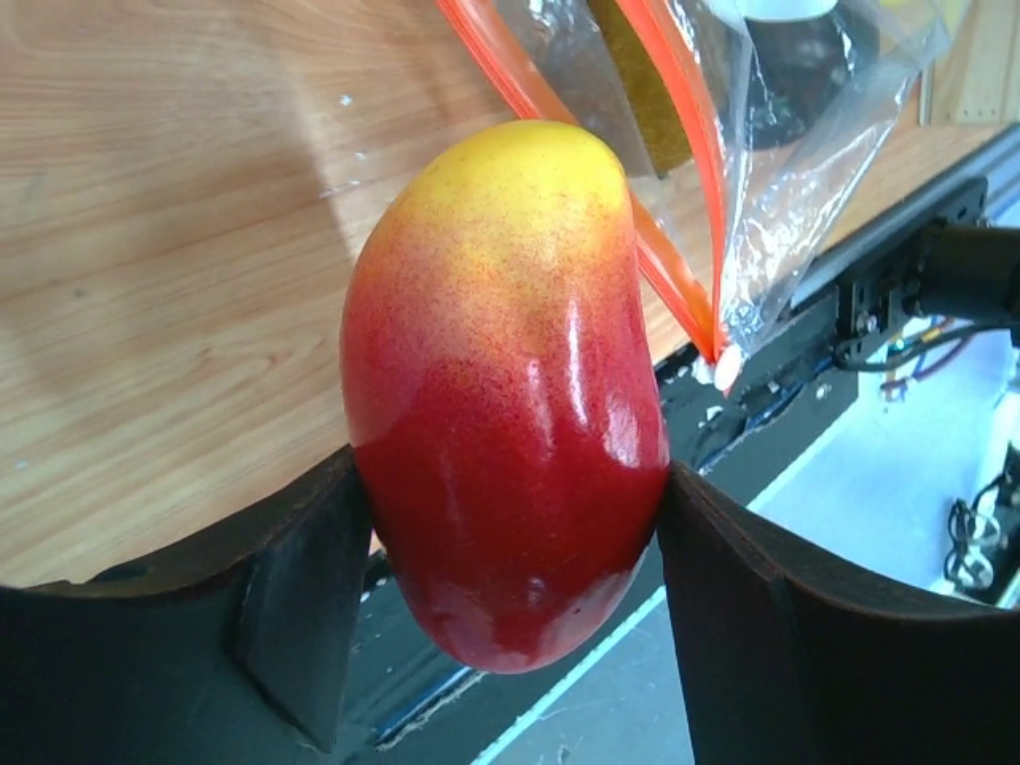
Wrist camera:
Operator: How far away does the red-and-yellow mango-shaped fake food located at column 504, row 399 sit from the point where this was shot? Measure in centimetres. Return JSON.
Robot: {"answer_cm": 10.1}
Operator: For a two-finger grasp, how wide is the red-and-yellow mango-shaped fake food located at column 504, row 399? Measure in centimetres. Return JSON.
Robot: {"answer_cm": 5.8}
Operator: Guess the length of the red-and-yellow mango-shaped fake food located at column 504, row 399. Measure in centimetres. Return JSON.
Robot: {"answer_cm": 10.2}
